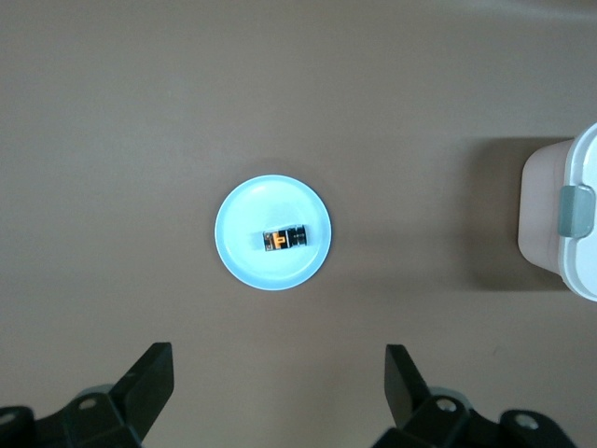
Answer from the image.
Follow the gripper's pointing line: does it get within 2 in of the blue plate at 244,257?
no
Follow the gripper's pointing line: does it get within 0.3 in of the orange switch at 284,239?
no
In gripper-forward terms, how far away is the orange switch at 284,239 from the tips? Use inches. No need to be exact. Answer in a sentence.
Along the gripper's pointing direction, the orange switch at 284,239 lies ahead of the fingertips by 16 in.
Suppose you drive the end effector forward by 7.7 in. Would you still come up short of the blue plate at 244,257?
yes
